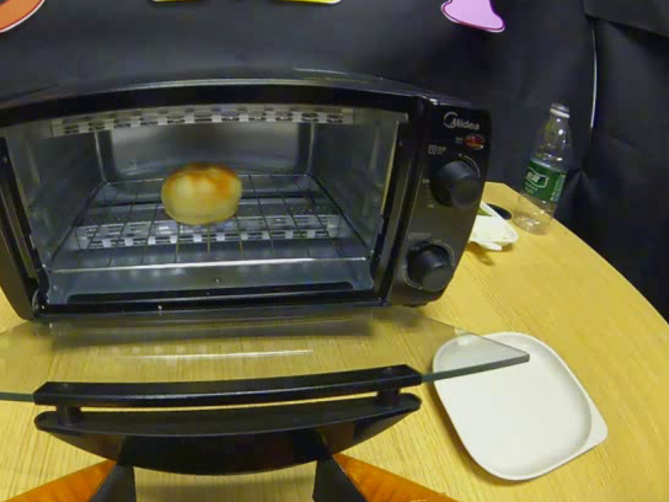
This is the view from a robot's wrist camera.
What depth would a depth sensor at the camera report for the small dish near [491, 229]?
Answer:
The small dish near [491, 229] has a depth from the camera of 18.3 inches.
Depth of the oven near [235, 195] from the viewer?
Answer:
The oven near [235, 195] has a depth from the camera of 12.4 inches.
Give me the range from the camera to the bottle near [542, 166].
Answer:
Relative to the camera, the bottle near [542, 166] sits at a depth of 18.5 inches.
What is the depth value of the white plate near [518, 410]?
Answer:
The z-distance from the camera to the white plate near [518, 410] is 9.5 inches.
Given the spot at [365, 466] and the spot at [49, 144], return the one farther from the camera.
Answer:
Between the spot at [49, 144] and the spot at [365, 466], the one that lies farther from the camera is the spot at [49, 144].
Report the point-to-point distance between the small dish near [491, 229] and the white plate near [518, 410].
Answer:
The small dish near [491, 229] and the white plate near [518, 410] sit about 10.9 inches from each other.
